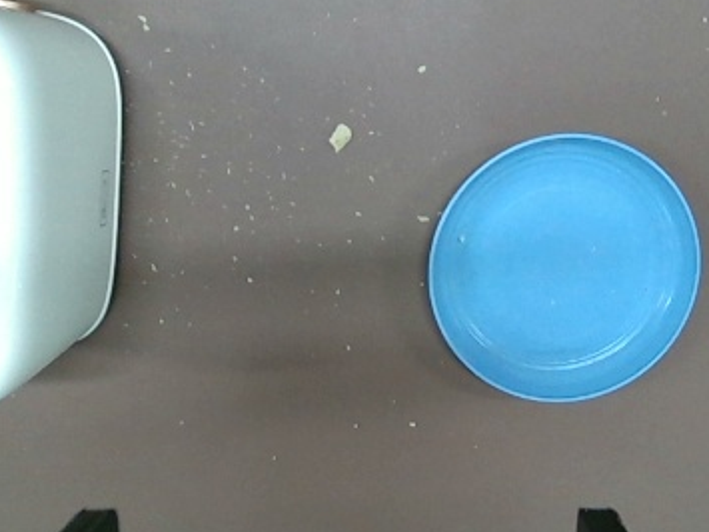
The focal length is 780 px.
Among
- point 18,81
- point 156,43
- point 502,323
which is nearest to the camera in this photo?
point 18,81

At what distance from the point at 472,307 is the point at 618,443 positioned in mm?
166

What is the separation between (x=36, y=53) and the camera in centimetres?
42.0

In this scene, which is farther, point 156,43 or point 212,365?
point 212,365

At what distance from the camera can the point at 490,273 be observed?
1.866 ft

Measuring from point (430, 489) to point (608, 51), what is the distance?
35.9 centimetres

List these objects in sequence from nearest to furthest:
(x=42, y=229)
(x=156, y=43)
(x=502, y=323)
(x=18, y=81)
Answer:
(x=18, y=81) → (x=42, y=229) → (x=156, y=43) → (x=502, y=323)

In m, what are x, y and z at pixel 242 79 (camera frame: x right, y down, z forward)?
(-0.078, -0.132, 0.545)

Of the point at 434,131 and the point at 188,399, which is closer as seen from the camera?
the point at 434,131

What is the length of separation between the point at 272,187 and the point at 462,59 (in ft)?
0.537

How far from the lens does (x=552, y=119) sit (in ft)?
1.802

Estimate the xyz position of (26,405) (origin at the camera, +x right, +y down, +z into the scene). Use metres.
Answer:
(-0.246, 0.104, 0.601)

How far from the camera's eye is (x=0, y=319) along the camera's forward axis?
0.418 m

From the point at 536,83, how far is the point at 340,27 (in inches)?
5.70

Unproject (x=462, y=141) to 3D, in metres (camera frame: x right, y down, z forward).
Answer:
(0.078, -0.090, 0.553)

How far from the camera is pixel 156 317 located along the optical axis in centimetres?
58.4

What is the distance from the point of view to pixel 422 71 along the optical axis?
542 millimetres

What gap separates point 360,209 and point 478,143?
0.321ft

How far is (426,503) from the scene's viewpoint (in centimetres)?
61.7

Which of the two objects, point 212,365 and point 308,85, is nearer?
point 308,85

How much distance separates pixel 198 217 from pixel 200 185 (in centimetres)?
2.3

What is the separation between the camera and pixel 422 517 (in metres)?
0.619

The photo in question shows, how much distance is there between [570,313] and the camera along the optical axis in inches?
22.65
